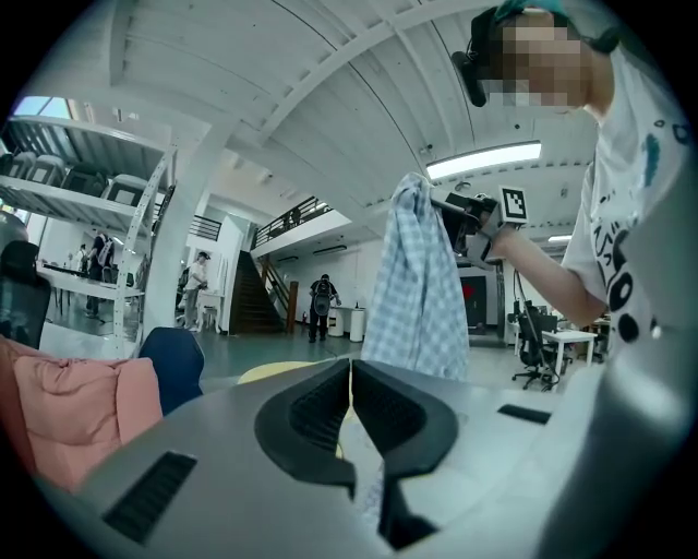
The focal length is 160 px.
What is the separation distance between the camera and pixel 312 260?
5.297 m

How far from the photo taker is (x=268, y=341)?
2855mm

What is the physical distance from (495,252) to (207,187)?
8.046 m

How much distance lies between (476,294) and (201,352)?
7.649 metres

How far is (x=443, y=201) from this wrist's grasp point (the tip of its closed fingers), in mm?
280

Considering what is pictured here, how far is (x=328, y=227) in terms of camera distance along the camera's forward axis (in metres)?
3.479

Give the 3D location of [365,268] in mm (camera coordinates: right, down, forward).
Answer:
(467, -292, 4133)

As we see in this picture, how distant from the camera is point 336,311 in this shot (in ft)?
13.534

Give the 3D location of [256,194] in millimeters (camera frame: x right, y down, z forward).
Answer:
(-3953, -3705, 6218)

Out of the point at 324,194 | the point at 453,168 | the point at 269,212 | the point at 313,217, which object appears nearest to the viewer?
the point at 453,168

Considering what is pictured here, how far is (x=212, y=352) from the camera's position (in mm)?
1767

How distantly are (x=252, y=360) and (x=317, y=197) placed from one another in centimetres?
240.9

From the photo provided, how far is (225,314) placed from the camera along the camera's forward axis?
9.005 ft

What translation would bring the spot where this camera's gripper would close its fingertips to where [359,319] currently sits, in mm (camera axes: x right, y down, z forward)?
(262, 850, 3557)

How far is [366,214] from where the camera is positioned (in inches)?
114.35

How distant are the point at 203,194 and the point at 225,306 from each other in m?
5.348

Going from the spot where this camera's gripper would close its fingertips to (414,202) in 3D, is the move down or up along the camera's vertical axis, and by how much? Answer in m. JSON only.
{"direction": "up", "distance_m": 0.178}

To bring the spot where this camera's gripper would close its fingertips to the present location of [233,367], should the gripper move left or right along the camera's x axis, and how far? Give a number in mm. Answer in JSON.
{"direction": "left", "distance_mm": 1298}

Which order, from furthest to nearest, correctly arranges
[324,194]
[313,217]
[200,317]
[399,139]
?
[313,217] > [200,317] > [324,194] > [399,139]

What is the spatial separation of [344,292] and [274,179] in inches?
226.43

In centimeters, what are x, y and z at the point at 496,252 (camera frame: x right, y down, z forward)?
(26.0, -4.7, 22.7)

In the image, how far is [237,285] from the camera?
295.1 centimetres

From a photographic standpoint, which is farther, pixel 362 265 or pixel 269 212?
pixel 269 212

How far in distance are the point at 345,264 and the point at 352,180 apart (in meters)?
2.533

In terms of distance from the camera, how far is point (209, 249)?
508.4cm

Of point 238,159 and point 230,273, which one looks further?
point 238,159

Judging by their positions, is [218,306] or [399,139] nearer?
[399,139]
